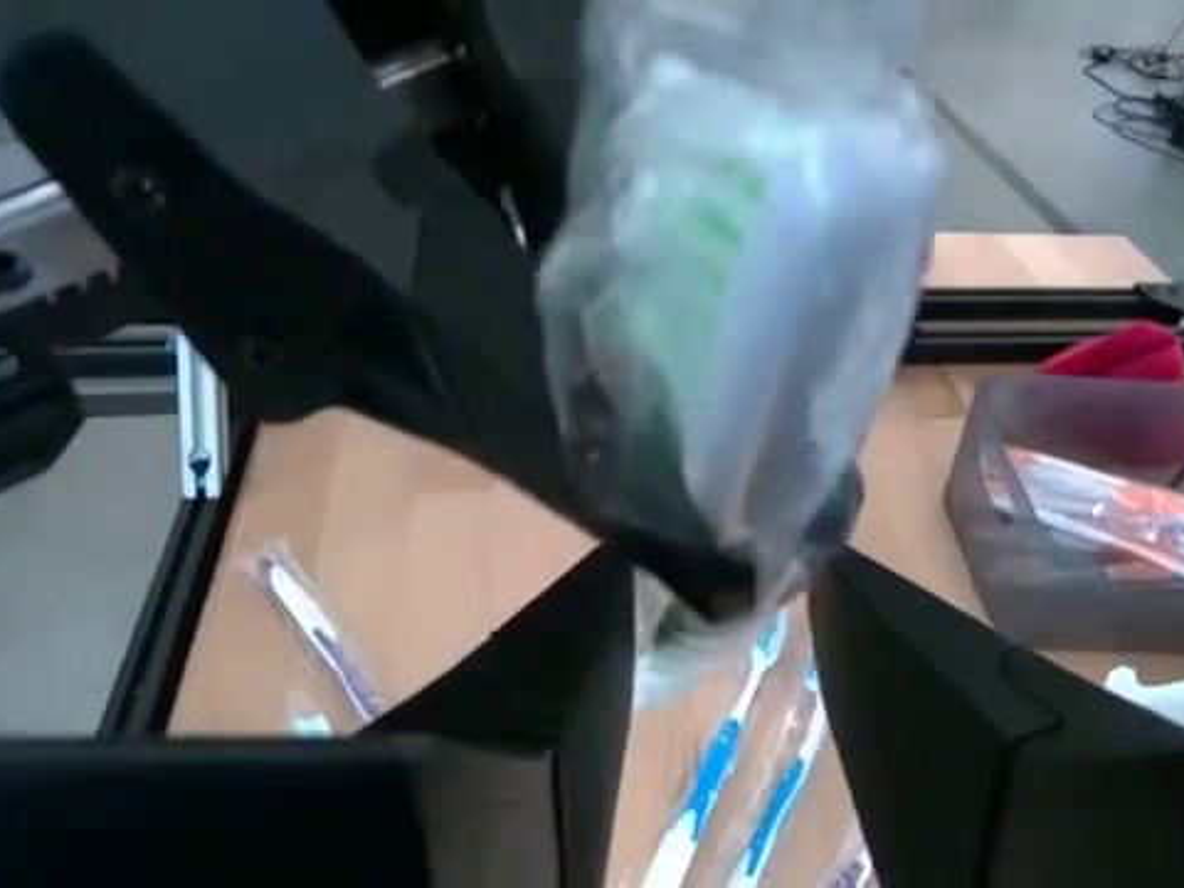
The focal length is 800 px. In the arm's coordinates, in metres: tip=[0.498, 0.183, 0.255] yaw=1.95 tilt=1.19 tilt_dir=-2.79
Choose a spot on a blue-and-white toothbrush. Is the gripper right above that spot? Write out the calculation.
Blue-and-white toothbrush: pixel (677, 849)
Where the gripper would land: below the picture
Error right in the picture ≈ 0.014 m
Error up in the picture ≈ 0.062 m
Picture right, in the arm's axes = (cos(yaw), sin(yaw)) = (cos(1.95), sin(1.95)) = (-0.370, 0.929)
Picture up, in the arm's axes = (-sin(yaw), cos(yaw)) = (-0.929, -0.370)
Move = error right · picture right + error up · picture up = 0.014 · (-0.370, 0.929) + 0.062 · (-0.929, -0.370) = (-0.063, -0.010) m
Target = tip + move = (0.498, 0.183) + (-0.063, -0.010) = (0.435, 0.173) m
Length of the move = √((-0.063)² + (-0.010)²) = 0.064 m
Lined up (within 0.02 m)? 0.064 ≥ 0.02, so no
